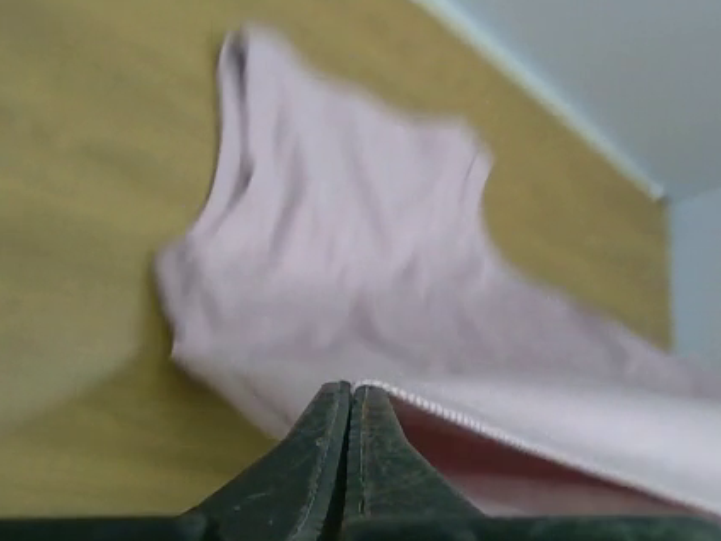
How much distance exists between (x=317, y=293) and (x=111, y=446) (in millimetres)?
188

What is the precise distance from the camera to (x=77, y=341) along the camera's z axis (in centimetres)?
37.7

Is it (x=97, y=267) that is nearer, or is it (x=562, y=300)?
(x=97, y=267)

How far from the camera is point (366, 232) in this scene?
0.553 meters

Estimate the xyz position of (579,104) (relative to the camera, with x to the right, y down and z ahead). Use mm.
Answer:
(267, -201, 820)

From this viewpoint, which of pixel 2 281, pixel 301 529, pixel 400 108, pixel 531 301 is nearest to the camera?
pixel 301 529

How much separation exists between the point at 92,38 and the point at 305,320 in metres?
0.228

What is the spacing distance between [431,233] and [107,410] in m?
0.333

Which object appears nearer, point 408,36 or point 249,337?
point 249,337

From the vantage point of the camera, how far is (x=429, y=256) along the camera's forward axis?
23.68 inches

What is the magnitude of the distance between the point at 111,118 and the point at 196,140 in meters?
0.058

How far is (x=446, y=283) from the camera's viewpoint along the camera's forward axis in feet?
1.983

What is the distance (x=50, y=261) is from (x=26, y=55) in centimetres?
12.4

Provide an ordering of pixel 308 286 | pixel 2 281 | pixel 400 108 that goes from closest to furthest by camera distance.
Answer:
pixel 2 281 → pixel 308 286 → pixel 400 108

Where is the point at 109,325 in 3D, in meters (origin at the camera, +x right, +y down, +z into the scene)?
(-0.147, 0.033, 0.391)

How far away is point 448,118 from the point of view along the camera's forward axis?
67.1 cm

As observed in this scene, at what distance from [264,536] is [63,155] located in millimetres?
384

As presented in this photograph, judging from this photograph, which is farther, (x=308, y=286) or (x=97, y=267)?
(x=308, y=286)

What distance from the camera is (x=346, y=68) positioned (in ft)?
1.927

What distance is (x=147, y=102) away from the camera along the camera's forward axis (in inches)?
17.63

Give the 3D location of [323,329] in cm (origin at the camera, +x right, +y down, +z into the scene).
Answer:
(-2.7, 4.4, 49.2)

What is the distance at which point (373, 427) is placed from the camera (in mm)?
110

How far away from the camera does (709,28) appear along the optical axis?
0.693m
